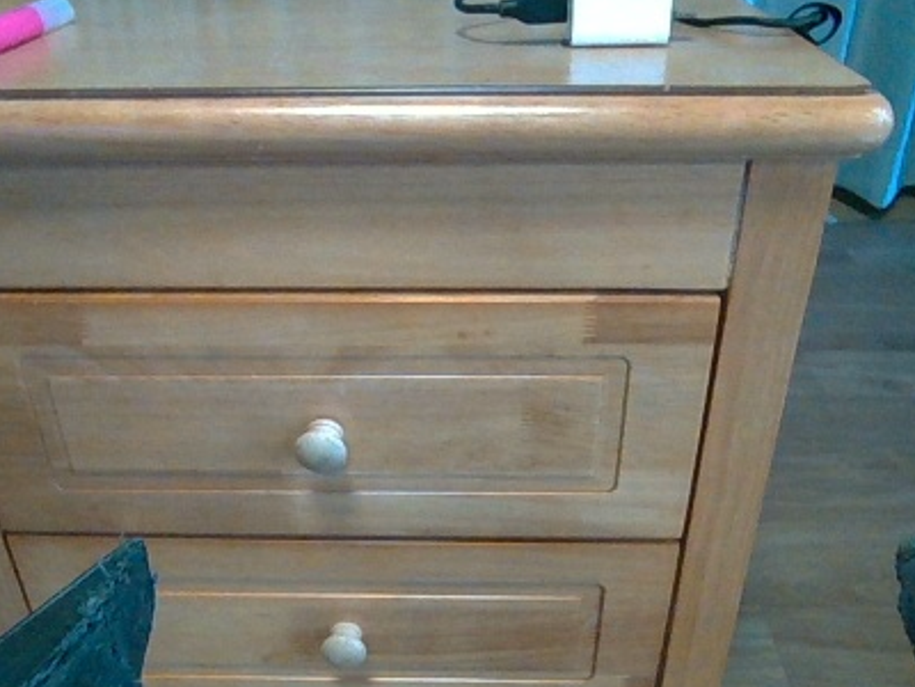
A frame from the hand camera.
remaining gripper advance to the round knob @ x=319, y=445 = 11.0 in
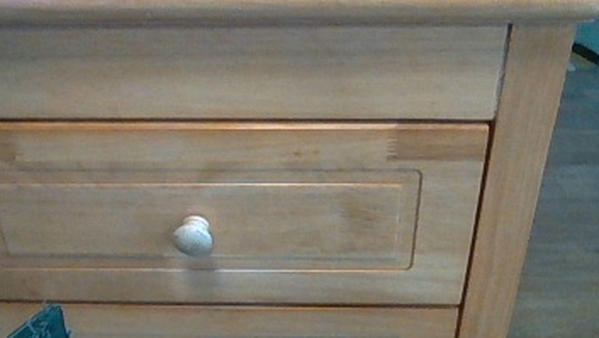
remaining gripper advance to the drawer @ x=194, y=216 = 11.7 in
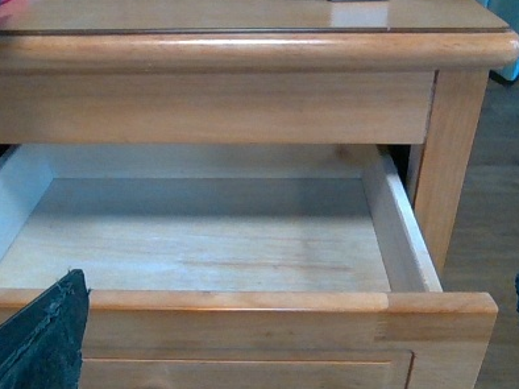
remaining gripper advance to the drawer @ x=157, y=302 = 4.8 in
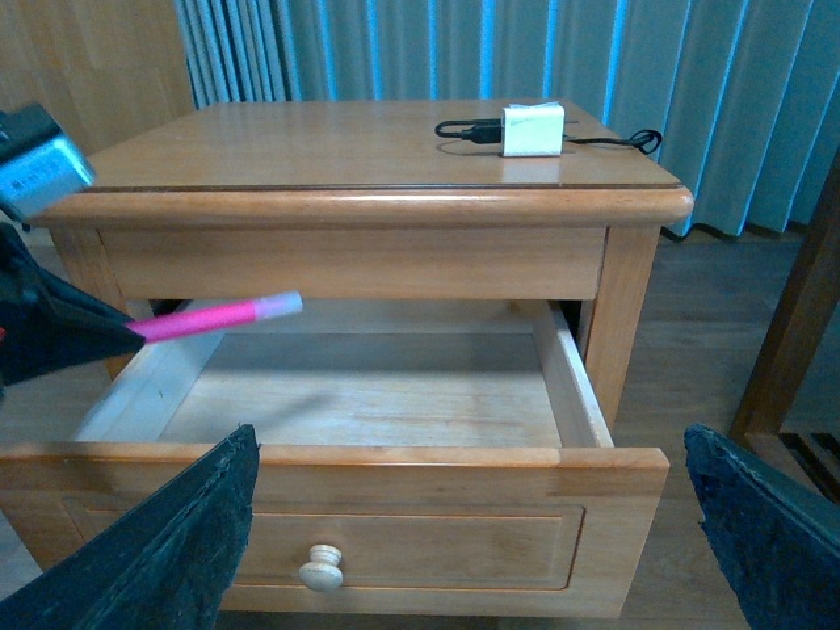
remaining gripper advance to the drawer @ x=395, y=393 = 11.9 in
